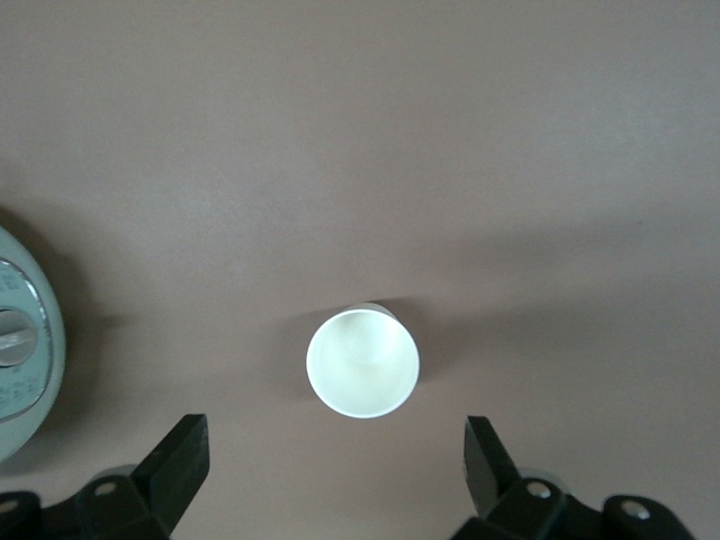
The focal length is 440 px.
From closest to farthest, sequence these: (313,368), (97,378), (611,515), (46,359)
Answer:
(611,515) < (313,368) < (46,359) < (97,378)

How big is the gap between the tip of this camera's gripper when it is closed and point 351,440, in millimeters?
244

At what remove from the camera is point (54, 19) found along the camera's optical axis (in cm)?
35.9

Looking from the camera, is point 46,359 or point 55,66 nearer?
point 46,359

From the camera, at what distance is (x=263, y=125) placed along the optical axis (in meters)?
0.363

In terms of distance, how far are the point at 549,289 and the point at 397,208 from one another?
0.147 m

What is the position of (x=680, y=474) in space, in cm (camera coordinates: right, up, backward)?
(28.1, -17.7, -38.4)

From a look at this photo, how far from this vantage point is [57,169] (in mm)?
374

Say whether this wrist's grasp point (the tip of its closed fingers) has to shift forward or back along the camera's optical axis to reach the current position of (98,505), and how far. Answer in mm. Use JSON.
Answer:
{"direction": "back", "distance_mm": 64}

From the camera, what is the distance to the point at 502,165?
0.360 meters

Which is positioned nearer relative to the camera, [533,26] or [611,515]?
[611,515]

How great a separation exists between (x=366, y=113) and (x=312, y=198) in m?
0.083

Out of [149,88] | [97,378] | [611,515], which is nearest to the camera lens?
[611,515]

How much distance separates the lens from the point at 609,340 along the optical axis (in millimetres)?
373

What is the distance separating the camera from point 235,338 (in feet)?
1.264

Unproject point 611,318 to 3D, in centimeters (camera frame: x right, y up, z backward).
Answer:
(21.2, -3.8, -37.1)

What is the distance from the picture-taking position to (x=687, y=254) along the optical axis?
0.362 metres

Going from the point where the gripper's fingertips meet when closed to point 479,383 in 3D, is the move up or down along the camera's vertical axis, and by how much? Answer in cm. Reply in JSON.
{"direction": "down", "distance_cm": 3.3}

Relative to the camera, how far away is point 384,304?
377 mm

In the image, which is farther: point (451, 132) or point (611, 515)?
point (451, 132)

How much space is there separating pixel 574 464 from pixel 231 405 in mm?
312

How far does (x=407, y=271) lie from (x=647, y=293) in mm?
204

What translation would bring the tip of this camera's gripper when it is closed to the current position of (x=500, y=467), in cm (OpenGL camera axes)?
(4.7, 1.0, 4.8)

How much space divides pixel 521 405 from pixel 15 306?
41.0 cm

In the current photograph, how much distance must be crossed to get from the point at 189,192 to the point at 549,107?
30.8 cm

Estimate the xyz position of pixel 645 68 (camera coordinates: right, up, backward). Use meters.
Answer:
(0.226, 0.166, -0.347)

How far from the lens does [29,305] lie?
327mm
